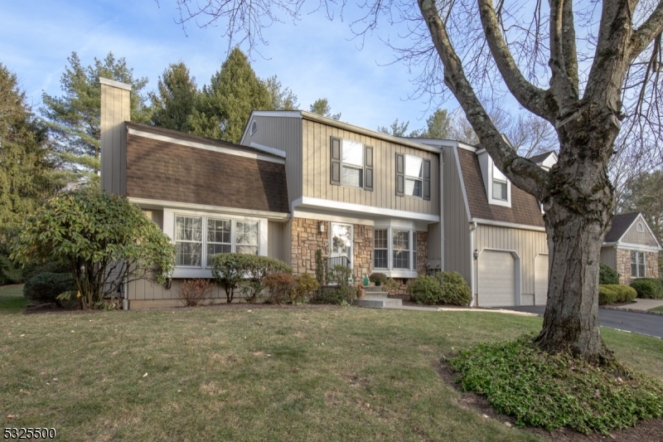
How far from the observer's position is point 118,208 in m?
8.81

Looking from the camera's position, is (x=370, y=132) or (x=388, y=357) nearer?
(x=388, y=357)

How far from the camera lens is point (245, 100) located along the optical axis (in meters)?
26.1

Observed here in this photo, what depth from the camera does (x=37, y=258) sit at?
8.48m

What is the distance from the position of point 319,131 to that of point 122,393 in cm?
956

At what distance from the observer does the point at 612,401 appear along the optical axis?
4.46 metres

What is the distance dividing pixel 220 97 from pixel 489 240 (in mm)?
18056

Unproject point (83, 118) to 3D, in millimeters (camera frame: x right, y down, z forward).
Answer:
(-15023, -6220, 25953)

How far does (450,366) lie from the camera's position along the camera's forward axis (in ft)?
17.3

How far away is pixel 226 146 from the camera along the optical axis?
12.2 m

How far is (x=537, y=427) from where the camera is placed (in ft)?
13.3

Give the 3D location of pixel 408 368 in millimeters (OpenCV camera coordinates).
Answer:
(921, 1752, 5094)

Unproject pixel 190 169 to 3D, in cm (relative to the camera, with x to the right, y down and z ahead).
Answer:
(-369, -134, 1120)

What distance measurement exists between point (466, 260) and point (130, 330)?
1042cm

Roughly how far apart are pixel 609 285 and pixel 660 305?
2086mm

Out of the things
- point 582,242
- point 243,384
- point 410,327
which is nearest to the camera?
point 243,384

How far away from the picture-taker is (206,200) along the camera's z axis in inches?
434

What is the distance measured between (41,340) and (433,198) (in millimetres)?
11907

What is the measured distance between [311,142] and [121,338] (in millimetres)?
7852

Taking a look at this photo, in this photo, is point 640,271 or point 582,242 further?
point 640,271

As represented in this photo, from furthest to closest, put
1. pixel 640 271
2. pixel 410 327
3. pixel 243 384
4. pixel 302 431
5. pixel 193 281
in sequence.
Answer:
pixel 640 271
pixel 193 281
pixel 410 327
pixel 243 384
pixel 302 431

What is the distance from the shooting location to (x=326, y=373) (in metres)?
4.72
